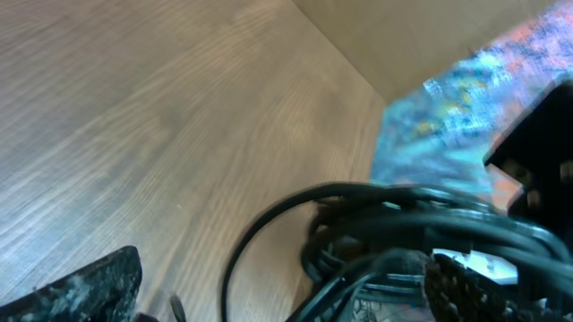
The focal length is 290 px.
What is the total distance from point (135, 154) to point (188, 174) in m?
0.068

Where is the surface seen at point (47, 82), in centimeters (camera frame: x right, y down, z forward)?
(-27.2, -8.9, 32.7)

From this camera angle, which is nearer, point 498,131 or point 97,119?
point 97,119

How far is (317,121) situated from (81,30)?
0.411 metres

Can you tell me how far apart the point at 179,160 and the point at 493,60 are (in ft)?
2.440

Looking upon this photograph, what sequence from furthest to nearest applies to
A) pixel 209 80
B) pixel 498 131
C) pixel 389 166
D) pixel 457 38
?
pixel 389 166
pixel 498 131
pixel 457 38
pixel 209 80

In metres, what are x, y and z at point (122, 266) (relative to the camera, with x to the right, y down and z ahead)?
(-0.048, 0.031, 0.084)

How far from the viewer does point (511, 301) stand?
63 mm

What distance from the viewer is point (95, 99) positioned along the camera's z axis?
35.1cm

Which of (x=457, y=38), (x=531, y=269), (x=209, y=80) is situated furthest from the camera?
(x=457, y=38)

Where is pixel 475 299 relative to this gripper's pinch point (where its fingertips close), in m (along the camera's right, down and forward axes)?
(0.048, 0.001, -0.024)

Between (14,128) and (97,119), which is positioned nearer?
(14,128)

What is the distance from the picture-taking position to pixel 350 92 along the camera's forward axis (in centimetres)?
73.6

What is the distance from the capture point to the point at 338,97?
69.3 cm

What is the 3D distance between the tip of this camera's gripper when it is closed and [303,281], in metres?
0.364

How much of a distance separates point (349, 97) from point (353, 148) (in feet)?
0.497

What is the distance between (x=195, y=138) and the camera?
415mm

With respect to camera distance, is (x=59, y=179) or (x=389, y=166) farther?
(x=389, y=166)

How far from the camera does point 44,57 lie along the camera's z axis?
33.6 cm

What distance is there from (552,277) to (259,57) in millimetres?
551

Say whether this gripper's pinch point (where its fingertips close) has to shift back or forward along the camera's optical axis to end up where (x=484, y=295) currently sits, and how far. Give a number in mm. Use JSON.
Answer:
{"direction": "back", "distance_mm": 27}

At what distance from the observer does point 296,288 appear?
1.370ft

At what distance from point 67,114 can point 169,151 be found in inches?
4.61

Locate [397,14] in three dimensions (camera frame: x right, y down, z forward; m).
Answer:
(0.259, -0.346, 0.681)

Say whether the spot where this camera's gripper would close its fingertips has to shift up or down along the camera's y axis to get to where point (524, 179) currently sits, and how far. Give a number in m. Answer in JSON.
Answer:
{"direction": "up", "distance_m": 0.023}

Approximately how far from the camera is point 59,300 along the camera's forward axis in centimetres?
6.2

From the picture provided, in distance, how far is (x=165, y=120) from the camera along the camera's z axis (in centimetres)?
39.6
